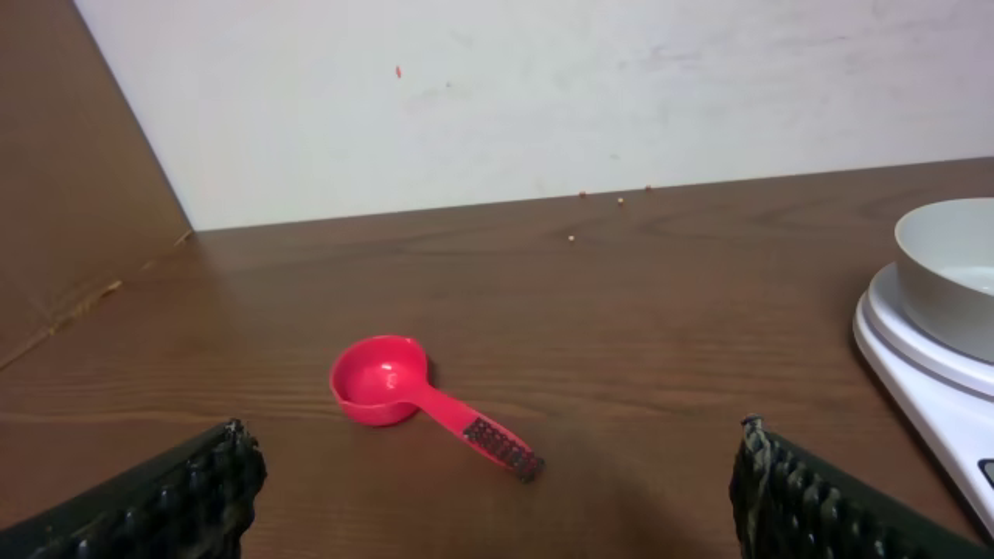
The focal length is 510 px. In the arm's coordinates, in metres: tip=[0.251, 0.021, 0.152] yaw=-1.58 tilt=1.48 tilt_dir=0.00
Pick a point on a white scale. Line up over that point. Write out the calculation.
White scale: pixel (940, 382)
Spot straight below the gripper: below the picture
Gap right in the picture ≈ 0.214 m
Gap up in the picture ≈ 0.135 m
Picture right, in the arm's axes = (cos(yaw), sin(yaw)) = (cos(-1.58), sin(-1.58)) = (-0.009, -1.000)
Picture up, in the arm's axes = (-sin(yaw), cos(yaw)) = (1.000, -0.009)
Move = gap right · picture right + gap up · picture up = 0.214 · (-0.009, -1.000) + 0.135 · (1.000, -0.009) = (0.133, -0.215) m
New position = tip + move = (0.251, 0.021) + (0.133, -0.215) = (0.384, -0.194) m
Length of the move = √(0.133² + (-0.215)²) = 0.253 m
Lined up before moving (within 0.02 m)? 0.253 ≥ 0.02, so no
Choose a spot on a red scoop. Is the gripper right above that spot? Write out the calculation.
Red scoop: pixel (378, 379)
Spot straight below the gripper: below the picture
Gap right in the picture ≈ -0.110 m
Gap up in the picture ≈ 0.203 m
Picture right, in the arm's axes = (cos(yaw), sin(yaw)) = (cos(-1.58), sin(-1.58)) = (-0.009, -1.000)
Picture up, in the arm's axes = (-sin(yaw), cos(yaw)) = (1.000, -0.009)
Move = gap right · picture right + gap up · picture up = -0.110 · (-0.009, -1.000) + 0.203 · (1.000, -0.009) = (0.204, 0.108) m
New position = tip + move = (0.251, 0.021) + (0.204, 0.108) = (0.455, 0.129) m
Length of the move = √(0.204² + 0.108²) = 0.231 m
Lined up (within 0.02 m)? 0.231 ≥ 0.02, so no
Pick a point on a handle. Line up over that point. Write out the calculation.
Handle: pixel (468, 424)
Spot straight below the gripper: below the picture
Gap right in the picture ≈ -0.042 m
Gap up in the picture ≈ 0.149 m
Picture right, in the arm's axes = (cos(yaw), sin(yaw)) = (cos(-1.58), sin(-1.58)) = (-0.009, -1.000)
Picture up, in the arm's axes = (-sin(yaw), cos(yaw)) = (1.000, -0.009)
Move = gap right · picture right + gap up · picture up = -0.042 · (-0.009, -1.000) + 0.149 · (1.000, -0.009) = (0.149, 0.041) m
New position = tip + move = (0.251, 0.021) + (0.149, 0.041) = (0.400, 0.062) m
Length of the move = √(0.149² + 0.041²) = 0.155 m
Lined up before moving (within 0.02 m)? 0.155 ≥ 0.02, so no
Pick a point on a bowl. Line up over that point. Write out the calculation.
Bowl: pixel (943, 233)
Spot straight below the gripper: below the picture
Gap right in the picture ≈ 0.258 m
Gap up in the picture ≈ 0.211 m
Picture right, in the arm's axes = (cos(yaw), sin(yaw)) = (cos(-1.58), sin(-1.58)) = (-0.009, -1.000)
Picture up, in the arm's axes = (-sin(yaw), cos(yaw)) = (1.000, -0.009)
Move = gap right · picture right + gap up · picture up = 0.258 · (-0.009, -1.000) + 0.211 · (1.000, -0.009) = (0.209, -0.260) m
New position = tip + move = (0.251, 0.021) + (0.209, -0.260) = (0.460, -0.239) m
Length of the move = √(0.209² + (-0.260)²) = 0.334 m
Lined up before moving (within 0.02 m)? 0.334 ≥ 0.02, so no
